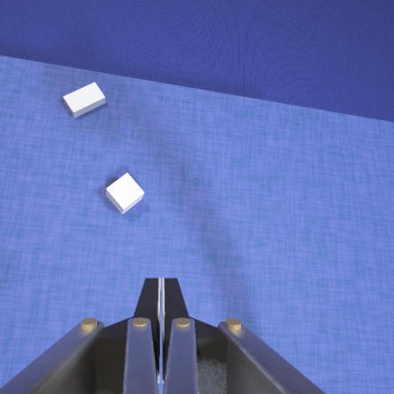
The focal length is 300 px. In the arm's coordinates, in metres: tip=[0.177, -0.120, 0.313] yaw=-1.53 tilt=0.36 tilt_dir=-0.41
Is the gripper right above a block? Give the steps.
Block: pixel (125, 193)
Where the gripper would land: (125, 285)
Gap right in the picture ≈ -0.008 m
Gap up in the picture ≈ 0.125 m
Picture right, in the arm's axes = (cos(yaw), sin(yaw)) = (cos(-1.53), sin(-1.53)) = (0.041, -0.999)
Picture up, in the arm's axes = (-sin(yaw), cos(yaw)) = (0.999, 0.041)
Move = gap right · picture right + gap up · picture up = -0.008 · (0.041, -0.999) + 0.125 · (0.999, 0.041) = (0.125, 0.013) m
Target = tip + move = (0.177, -0.120) + (0.125, 0.013) = (0.302, -0.107) m
Length of the move = √(0.125² + 0.013²) = 0.126 m
Lined up (within 0.02 m)? 0.126 ≥ 0.02, so no
